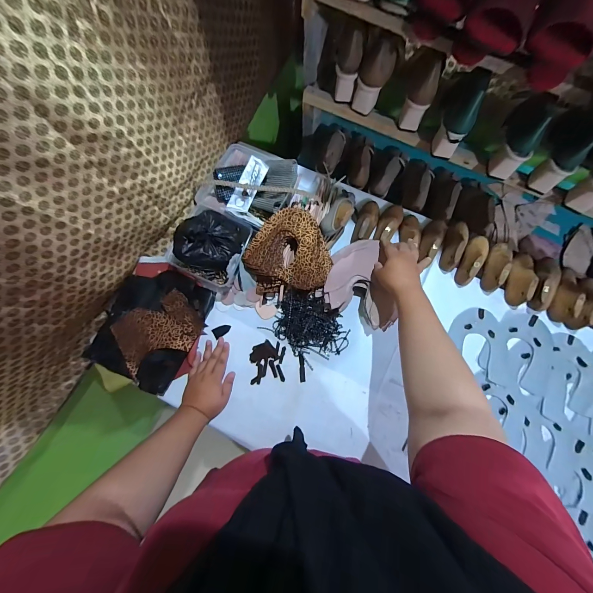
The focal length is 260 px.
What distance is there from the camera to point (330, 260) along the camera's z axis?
60.5cm

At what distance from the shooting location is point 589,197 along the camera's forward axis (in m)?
0.539

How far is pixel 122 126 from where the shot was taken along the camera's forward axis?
0.434 meters

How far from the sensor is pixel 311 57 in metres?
0.634

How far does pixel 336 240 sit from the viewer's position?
684 millimetres

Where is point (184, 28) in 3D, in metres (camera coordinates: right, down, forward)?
(-0.199, -0.476, 0.466)

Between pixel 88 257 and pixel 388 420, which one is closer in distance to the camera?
pixel 88 257

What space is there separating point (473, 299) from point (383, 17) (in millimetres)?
594

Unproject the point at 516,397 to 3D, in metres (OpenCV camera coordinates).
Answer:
(0.490, 0.224, 0.584)

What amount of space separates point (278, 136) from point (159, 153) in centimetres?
70.7

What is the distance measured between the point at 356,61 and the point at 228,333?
66.4 cm

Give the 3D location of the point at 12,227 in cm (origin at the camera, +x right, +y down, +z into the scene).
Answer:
(-39.9, -9.6, 36.7)

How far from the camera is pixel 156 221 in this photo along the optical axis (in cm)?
62.6

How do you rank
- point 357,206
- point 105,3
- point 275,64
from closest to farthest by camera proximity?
point 105,3
point 357,206
point 275,64

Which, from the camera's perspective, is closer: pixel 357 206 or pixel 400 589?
pixel 400 589

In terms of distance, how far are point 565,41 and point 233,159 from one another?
0.629 meters

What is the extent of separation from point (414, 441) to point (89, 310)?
693mm

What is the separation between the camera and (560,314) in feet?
1.983

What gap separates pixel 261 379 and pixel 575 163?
78.4 centimetres

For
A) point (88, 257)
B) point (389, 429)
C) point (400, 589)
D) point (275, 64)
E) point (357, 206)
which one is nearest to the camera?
point (400, 589)

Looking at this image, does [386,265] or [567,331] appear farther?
[567,331]

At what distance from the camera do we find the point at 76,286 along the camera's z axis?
20.07 inches

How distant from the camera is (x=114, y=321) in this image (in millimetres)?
610
